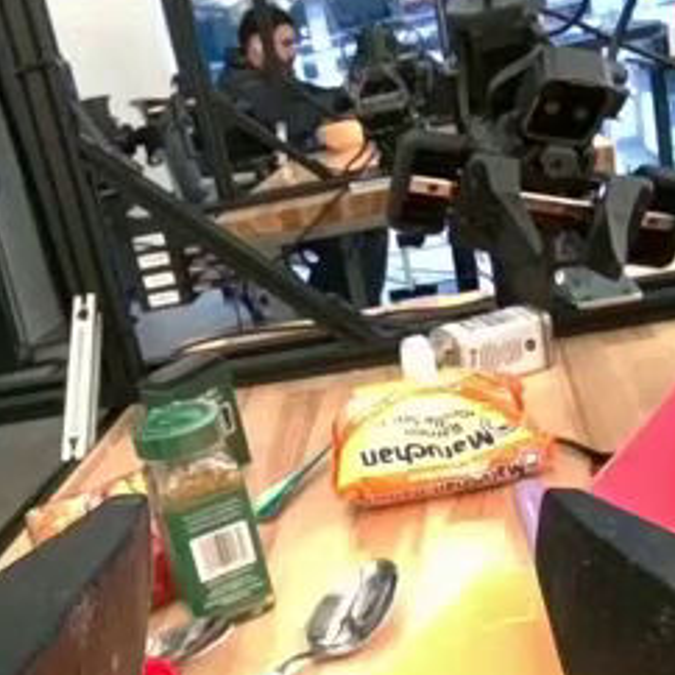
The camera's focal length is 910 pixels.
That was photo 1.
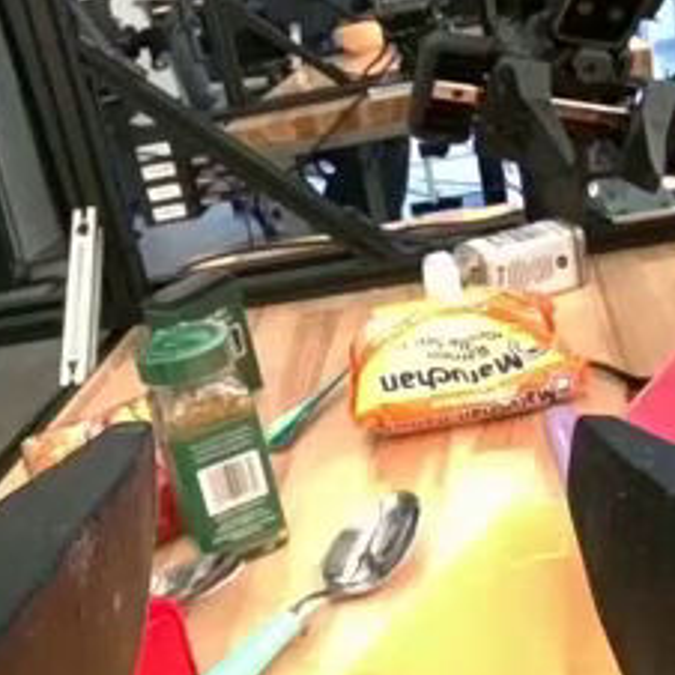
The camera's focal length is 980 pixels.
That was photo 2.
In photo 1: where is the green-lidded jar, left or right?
left
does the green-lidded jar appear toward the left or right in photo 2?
left
